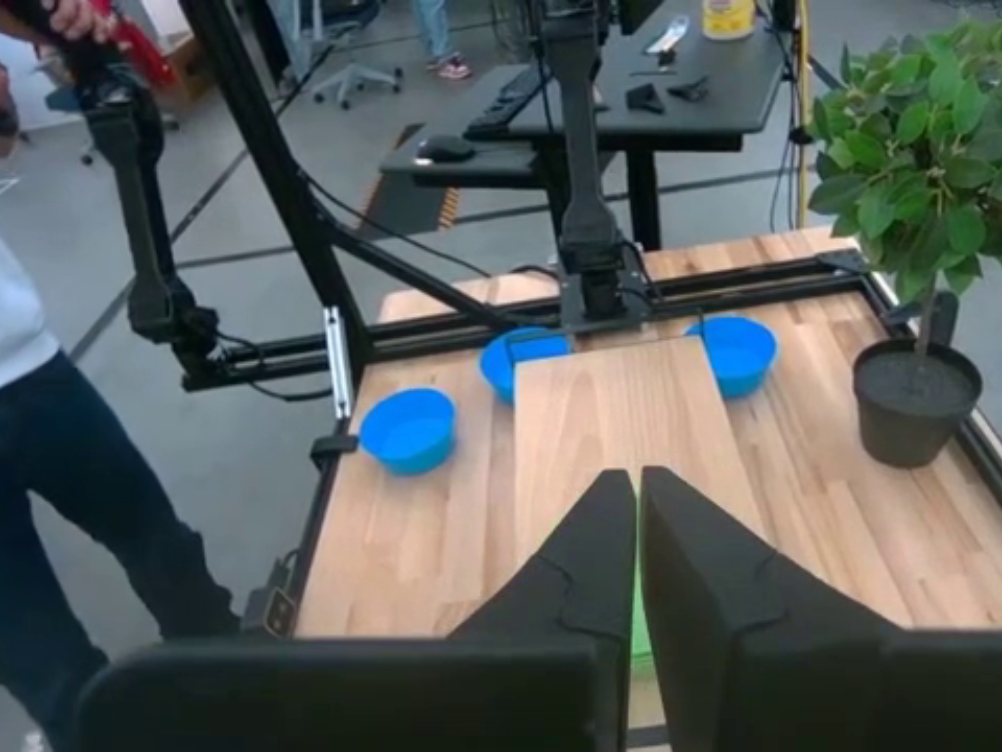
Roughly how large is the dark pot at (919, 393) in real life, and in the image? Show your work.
Physical size ≈ 11.5 cm
Edge pixels: (918, 356), (918, 466)
Size in the image = 466 − 356 = 110 px
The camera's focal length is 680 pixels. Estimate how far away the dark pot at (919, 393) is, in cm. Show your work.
Distance = focal length × physical size / size in the image = 680 × 11.5 / 110 = 71.1 cm
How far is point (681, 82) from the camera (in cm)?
125.1
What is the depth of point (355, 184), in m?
3.379
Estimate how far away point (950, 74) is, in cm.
46.4
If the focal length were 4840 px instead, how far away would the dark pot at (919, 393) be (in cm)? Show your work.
Distance = focal length × physical size / size in the image = 4840 × 11.5 / 110 = 506.0 cm
